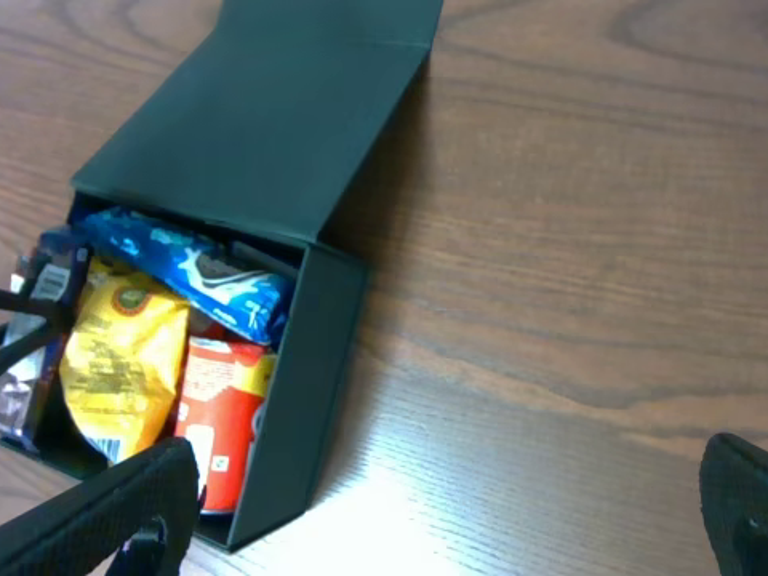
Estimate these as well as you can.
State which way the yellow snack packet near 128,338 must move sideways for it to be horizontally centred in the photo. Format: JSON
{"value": "right"}
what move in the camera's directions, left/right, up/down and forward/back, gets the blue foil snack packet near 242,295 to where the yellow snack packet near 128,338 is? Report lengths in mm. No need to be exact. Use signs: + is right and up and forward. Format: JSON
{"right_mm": -85, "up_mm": -28, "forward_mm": 30}
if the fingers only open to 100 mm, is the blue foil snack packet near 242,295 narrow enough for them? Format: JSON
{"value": true}
